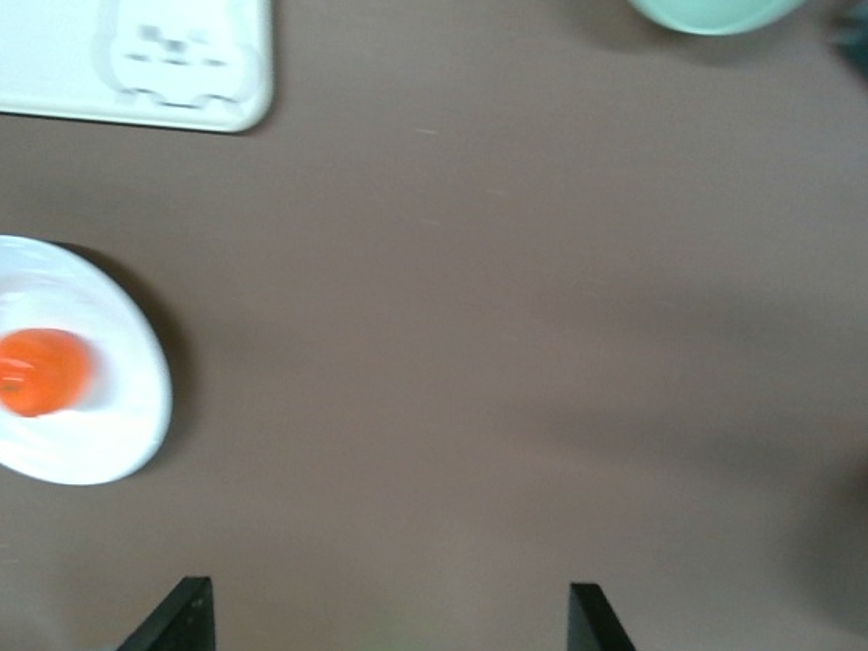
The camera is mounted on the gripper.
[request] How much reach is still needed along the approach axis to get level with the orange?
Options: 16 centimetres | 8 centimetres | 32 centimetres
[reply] 32 centimetres
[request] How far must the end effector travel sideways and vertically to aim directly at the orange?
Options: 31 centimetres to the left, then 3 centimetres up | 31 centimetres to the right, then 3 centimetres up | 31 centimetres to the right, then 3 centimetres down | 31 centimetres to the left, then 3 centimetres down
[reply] 31 centimetres to the left, then 3 centimetres up
